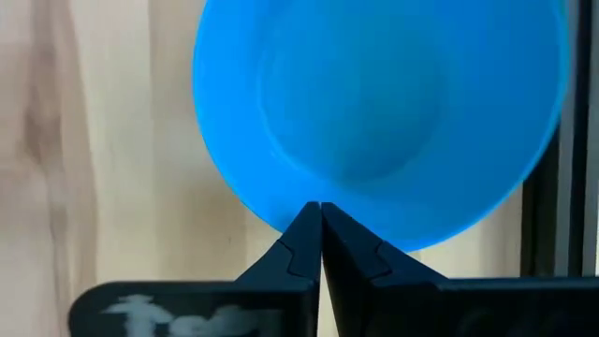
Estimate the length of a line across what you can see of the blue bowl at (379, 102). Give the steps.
Physical span ≈ 12.5 cm
Edge pixels: (200, 125), (555, 125)
Span in the image = 555 - 200 = 355 px
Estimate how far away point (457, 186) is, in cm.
12.3
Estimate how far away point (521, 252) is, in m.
0.15
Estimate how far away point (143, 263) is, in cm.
14.9
